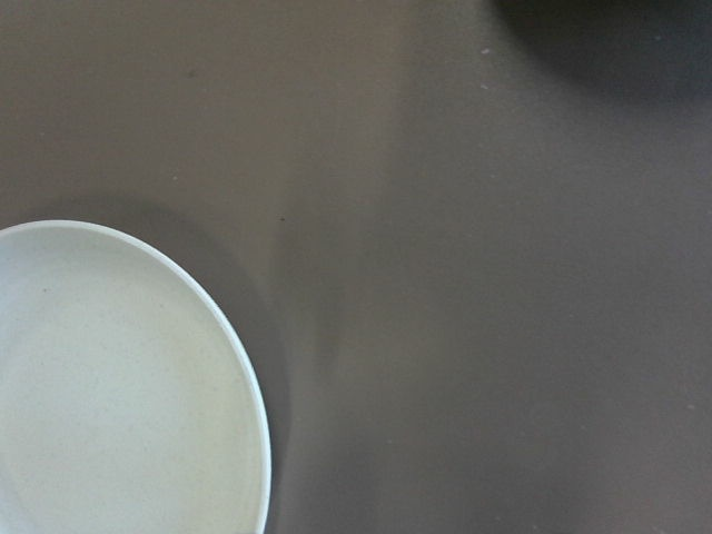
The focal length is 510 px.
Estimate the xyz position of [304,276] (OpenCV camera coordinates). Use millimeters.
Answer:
(-24, 5, 230)

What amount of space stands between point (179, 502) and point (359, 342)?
117 millimetres

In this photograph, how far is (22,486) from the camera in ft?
0.854

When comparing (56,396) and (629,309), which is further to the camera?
(56,396)

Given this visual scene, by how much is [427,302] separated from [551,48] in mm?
113

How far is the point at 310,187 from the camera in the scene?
0.228 metres

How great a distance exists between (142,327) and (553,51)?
0.715ft

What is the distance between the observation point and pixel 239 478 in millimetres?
232

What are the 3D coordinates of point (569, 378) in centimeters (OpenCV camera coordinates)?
(8.5, 4.6, 20.6)

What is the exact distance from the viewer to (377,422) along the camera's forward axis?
224 mm

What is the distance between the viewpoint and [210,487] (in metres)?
0.238

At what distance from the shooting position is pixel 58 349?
10.14 inches

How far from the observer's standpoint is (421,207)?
218 mm

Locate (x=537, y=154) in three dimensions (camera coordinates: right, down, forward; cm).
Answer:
(7.3, -4.5, 20.7)

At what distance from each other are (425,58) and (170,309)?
0.526ft

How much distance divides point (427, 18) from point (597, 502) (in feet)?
0.686

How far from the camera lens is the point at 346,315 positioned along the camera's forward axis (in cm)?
22.6

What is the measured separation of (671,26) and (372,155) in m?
0.125

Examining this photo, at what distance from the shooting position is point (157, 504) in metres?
0.245

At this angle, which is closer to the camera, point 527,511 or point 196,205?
point 527,511

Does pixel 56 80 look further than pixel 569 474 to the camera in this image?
Yes
